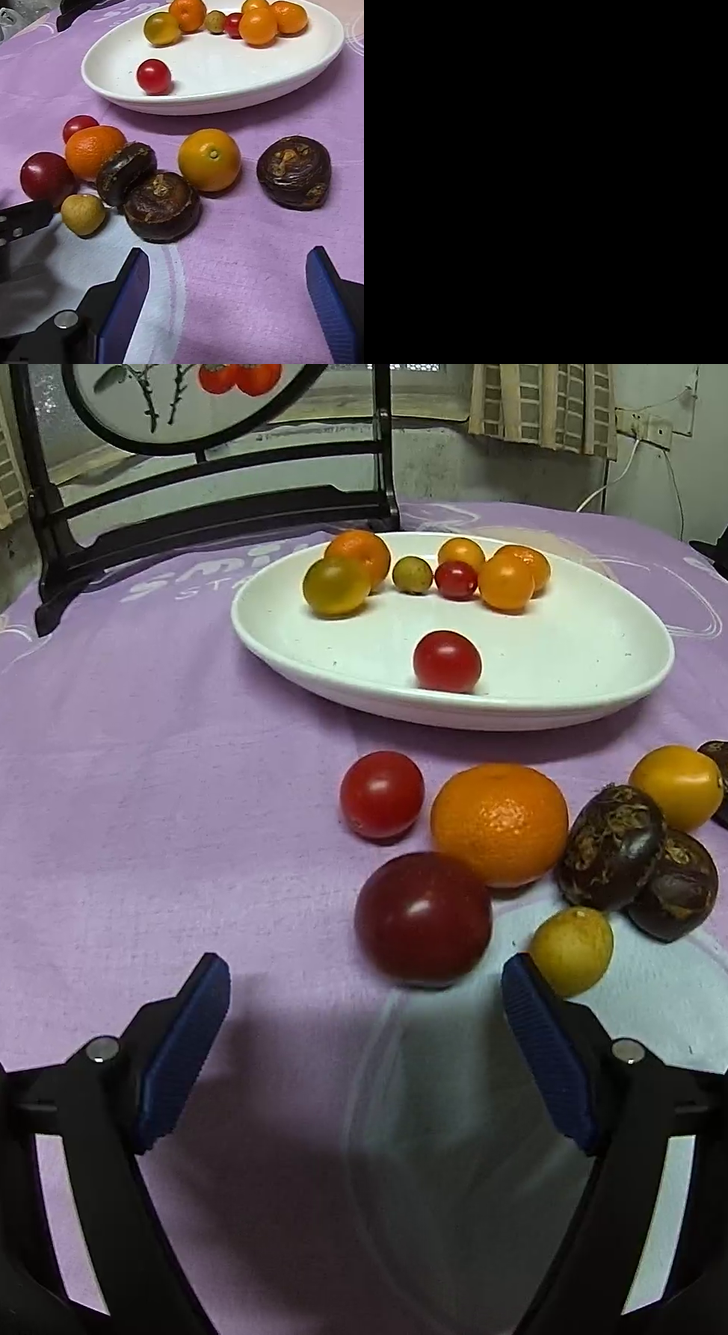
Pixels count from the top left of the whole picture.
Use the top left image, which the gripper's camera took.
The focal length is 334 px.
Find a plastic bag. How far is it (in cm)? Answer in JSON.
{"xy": [1, 24], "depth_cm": 94.8}
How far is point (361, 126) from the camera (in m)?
0.230
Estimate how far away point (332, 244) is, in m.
0.169
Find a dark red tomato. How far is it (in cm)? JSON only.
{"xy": [46, 173], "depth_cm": 19.6}
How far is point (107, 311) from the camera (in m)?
0.080
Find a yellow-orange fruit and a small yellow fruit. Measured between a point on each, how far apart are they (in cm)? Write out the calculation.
Yellow-orange fruit: pixel (209, 160), depth ≈ 18.2 cm
Small yellow fruit: pixel (83, 214), depth ≈ 18.1 cm
Gap across the image ≈ 8.1 cm
Depth gap = 18.2 - 18.1 = 0.1 cm
Total distance = √(gap across the image² + depth gap²) = √(8.1² + 0.1²) = 8.1 cm
